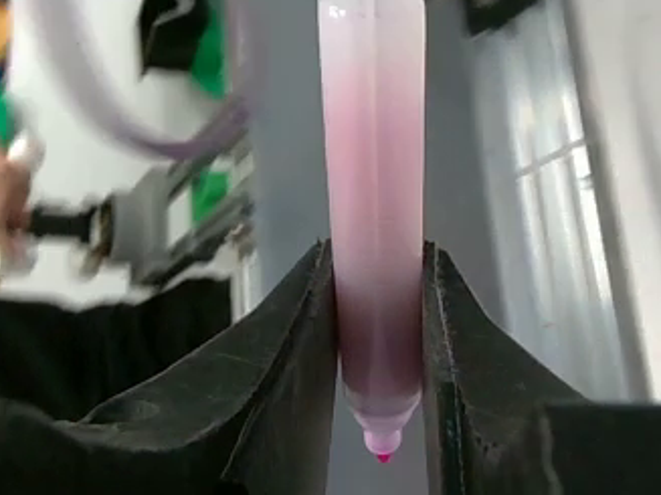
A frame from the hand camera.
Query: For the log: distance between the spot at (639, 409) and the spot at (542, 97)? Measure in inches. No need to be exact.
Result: 19 in
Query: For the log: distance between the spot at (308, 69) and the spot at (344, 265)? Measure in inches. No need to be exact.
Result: 28 in
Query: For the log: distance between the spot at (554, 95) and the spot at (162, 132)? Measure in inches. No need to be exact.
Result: 45 in
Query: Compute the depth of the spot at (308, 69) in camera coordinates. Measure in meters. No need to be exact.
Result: 0.80 m
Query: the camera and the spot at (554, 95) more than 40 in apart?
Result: No
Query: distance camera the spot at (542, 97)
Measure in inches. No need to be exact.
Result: 19 in
